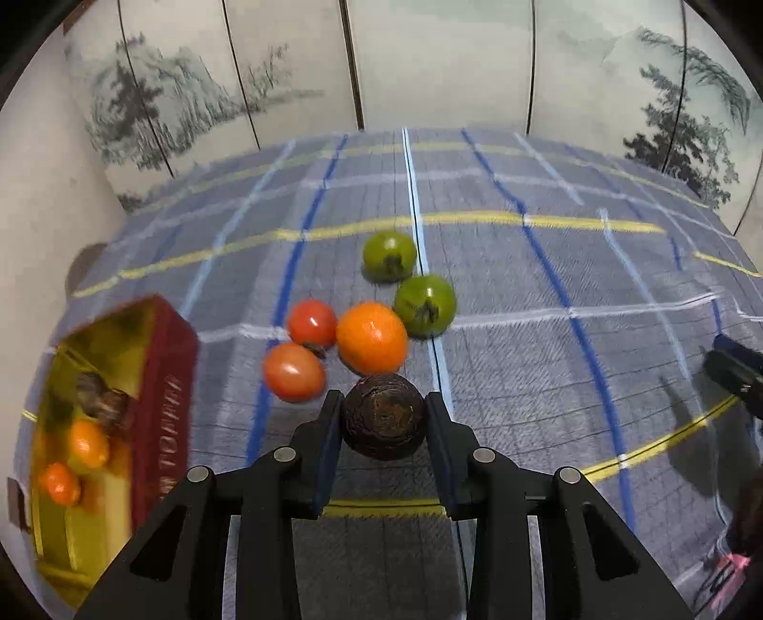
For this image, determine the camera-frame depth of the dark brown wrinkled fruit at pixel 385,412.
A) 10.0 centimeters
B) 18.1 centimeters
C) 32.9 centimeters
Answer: A
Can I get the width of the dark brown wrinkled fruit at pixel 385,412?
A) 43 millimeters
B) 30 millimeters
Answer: B
